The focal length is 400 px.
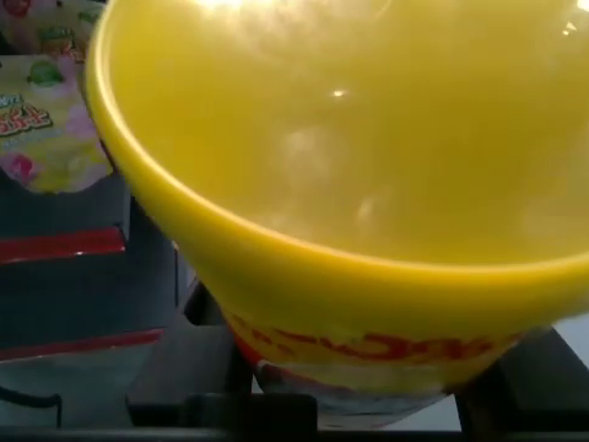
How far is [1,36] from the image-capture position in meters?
0.599

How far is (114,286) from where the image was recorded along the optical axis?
96.1 cm

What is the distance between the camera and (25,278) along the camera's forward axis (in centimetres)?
95.7

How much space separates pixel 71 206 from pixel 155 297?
0.386 metres

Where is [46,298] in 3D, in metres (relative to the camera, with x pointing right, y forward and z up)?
(-0.561, 0.939, -0.177)

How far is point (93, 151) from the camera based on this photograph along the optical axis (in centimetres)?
60.3

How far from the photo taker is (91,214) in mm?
623

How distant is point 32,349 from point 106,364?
0.156 m

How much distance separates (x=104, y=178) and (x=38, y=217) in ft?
0.353

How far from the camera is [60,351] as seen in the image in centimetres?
92.2

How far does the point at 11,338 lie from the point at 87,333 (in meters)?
0.156

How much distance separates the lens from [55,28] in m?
0.573

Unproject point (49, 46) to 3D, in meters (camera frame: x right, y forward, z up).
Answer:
(-0.342, 0.580, 0.245)

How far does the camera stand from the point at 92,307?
93.8 centimetres

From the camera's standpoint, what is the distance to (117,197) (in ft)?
2.097

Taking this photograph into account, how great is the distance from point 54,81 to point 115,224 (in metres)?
0.209

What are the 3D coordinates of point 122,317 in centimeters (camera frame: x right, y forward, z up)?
(-38.9, 93.4, -21.9)
